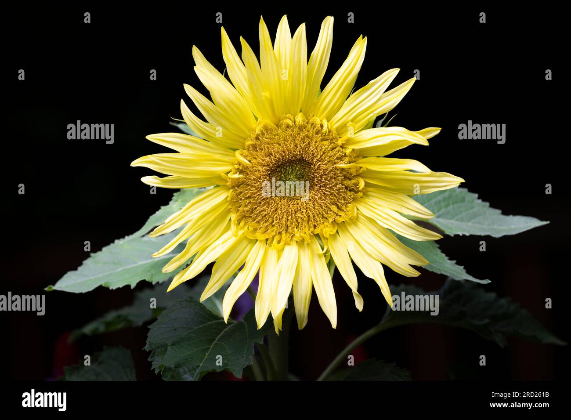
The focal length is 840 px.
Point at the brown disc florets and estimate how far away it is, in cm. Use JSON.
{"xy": [293, 181], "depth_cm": 46.5}
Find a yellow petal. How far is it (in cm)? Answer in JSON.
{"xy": [412, 181], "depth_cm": 42.1}
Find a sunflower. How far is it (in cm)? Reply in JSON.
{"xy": [298, 157], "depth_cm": 45.6}
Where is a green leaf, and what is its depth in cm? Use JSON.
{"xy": [470, 313], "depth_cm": 52.3}
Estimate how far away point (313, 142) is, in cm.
44.6
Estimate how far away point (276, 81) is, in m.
0.43
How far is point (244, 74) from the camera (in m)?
0.42
